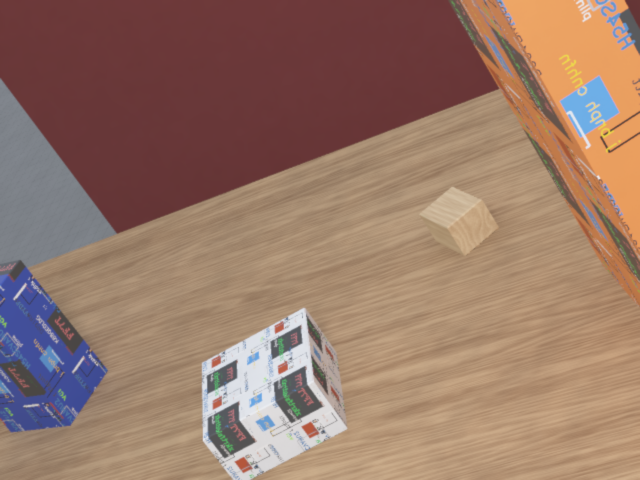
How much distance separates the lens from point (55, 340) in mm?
1397

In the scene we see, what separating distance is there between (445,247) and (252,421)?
231 mm

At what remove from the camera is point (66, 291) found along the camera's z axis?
1.615 meters

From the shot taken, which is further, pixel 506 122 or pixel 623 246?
pixel 506 122

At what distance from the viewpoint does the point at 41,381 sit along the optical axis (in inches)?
54.28

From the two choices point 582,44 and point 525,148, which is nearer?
point 582,44

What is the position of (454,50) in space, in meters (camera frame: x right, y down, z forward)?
(0.138, -0.194, 1.721)

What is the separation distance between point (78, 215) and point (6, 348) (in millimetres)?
2139

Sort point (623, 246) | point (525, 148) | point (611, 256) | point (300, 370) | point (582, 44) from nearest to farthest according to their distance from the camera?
1. point (582, 44)
2. point (623, 246)
3. point (611, 256)
4. point (300, 370)
5. point (525, 148)

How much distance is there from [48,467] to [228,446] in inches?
9.72

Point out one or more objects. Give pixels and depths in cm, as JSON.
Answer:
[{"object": "box", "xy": [272, 397], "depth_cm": 116.5}]

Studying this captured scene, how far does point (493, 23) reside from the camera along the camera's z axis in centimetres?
91.7

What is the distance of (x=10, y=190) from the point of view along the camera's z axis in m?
3.810

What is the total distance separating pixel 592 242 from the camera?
113.5cm

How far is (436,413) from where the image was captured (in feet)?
3.718

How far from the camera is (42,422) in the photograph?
141.0 cm

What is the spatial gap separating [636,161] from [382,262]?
454mm

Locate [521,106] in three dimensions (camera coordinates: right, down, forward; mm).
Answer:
(125, -83, 1037)
